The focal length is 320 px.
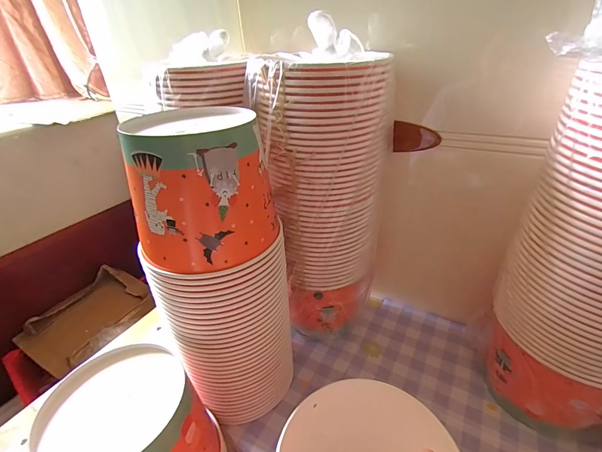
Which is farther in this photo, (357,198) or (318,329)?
(318,329)

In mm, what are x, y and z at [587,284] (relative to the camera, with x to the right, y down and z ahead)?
(268, 55, 298)

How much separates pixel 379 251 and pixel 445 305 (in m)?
0.236

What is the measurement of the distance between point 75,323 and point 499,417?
40.66 inches

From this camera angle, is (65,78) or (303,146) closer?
(303,146)

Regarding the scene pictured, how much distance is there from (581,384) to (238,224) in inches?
16.25

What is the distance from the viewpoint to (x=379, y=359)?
0.525 metres

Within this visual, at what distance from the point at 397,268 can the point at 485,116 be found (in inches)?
20.80

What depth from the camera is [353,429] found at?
32.9 cm

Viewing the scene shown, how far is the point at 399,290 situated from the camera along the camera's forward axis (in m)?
0.970

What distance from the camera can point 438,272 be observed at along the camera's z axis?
36.31 inches

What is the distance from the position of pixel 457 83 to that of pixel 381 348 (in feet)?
2.780

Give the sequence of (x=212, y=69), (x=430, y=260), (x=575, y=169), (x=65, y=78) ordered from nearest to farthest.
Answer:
(x=575, y=169), (x=212, y=69), (x=430, y=260), (x=65, y=78)

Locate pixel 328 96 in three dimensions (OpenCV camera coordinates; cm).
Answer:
(2.9, -13.7, 33.8)

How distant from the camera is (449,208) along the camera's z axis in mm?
902

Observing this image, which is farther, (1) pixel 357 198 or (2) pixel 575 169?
(1) pixel 357 198

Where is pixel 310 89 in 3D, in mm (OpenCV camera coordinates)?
(10, -146, 342)

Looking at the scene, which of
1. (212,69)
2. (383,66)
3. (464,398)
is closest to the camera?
(383,66)

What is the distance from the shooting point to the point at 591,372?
327 mm

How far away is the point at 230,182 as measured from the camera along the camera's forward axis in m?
0.296

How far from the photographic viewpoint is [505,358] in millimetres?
423

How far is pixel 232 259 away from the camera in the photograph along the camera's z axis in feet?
1.058

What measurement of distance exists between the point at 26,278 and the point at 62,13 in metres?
1.016
